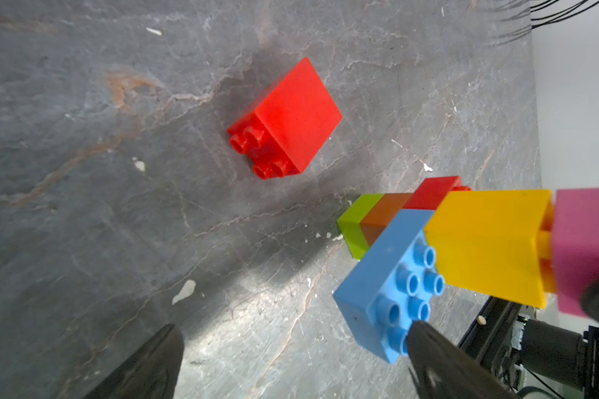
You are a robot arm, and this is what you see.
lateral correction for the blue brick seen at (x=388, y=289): right
